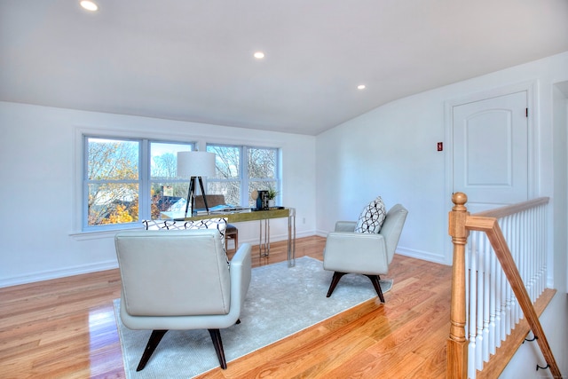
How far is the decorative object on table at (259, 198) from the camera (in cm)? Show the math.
Endpoints: (260, 190), (260, 210)
Physical span: about 25.1 cm
Apparent span = 210 - 190 = 20 px
Focal length: about 260 px
Depth = focal length * physical span / apparent span = 260 * 25.1 / 20 = 326.3 cm
